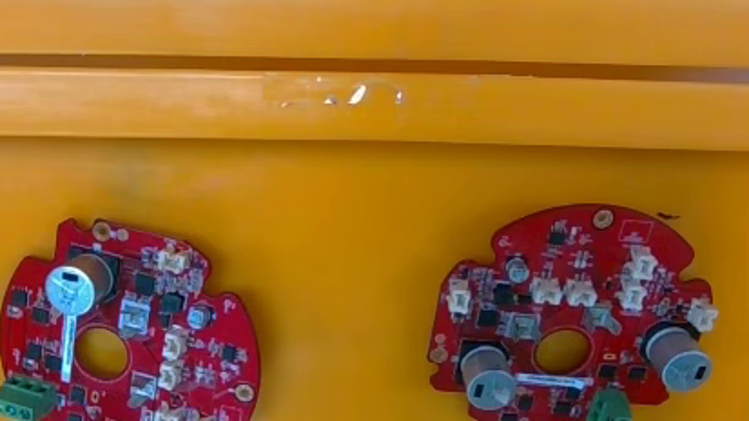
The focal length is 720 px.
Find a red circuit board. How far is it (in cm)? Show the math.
Location: (218, 369)
Edge pixels: (3, 303), (256, 398)
Size in the image = √((256 − 3)² + (398 − 303)²) = 270 px
Actual size ≈ 9.1 cm
Distance from the camera = focal length × actual size ÷ size in the image = 720 × 9.1 ÷ 270 = 24.3 cm
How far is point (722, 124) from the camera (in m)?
0.161
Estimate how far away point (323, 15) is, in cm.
15.2
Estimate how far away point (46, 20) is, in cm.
15.1
